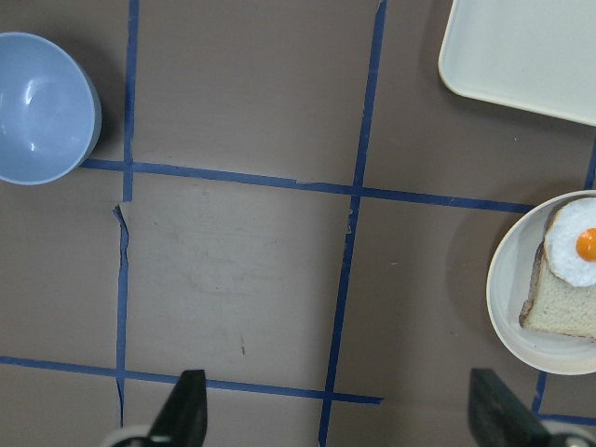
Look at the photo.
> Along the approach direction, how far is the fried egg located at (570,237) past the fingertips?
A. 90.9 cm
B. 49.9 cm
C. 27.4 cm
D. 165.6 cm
C
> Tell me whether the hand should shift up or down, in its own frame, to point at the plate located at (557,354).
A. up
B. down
B
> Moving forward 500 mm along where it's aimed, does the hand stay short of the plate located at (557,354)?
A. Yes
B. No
B
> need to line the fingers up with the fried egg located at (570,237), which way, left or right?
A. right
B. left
A
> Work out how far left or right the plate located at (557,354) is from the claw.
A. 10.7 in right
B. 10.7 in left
A
